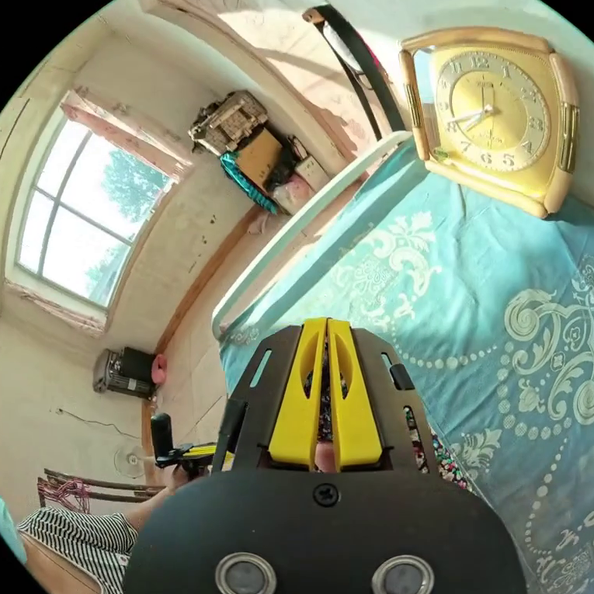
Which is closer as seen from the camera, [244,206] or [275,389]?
[275,389]

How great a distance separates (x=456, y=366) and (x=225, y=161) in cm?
204.3

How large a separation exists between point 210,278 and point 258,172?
1586mm

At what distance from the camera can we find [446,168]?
39.8 centimetres

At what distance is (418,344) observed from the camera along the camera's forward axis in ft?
1.025

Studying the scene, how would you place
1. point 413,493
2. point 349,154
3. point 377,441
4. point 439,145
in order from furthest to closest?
point 349,154, point 439,145, point 377,441, point 413,493

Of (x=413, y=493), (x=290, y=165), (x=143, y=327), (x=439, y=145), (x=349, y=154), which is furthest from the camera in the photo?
(x=143, y=327)

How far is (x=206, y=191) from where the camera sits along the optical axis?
2267 mm

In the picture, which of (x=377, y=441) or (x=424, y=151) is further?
(x=424, y=151)

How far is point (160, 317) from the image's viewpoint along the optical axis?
2.972 meters

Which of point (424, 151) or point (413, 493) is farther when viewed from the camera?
point (424, 151)

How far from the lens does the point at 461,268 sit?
1.025 ft

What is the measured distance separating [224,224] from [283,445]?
111.80 inches

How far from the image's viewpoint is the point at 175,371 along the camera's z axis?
8.436ft

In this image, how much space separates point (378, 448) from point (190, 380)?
2.555 m

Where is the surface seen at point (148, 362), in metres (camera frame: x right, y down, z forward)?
(-2.448, 0.951, 3.034)

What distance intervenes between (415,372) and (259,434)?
316 mm

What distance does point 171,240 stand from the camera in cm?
243.0

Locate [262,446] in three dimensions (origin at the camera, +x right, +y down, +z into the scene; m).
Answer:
(-0.012, 0.045, 0.057)

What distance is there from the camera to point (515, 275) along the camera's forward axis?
0.238 metres

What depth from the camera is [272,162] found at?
1733 millimetres

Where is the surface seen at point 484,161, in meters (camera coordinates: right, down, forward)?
(0.362, -0.298, 0.293)

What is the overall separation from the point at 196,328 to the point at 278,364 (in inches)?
108.47
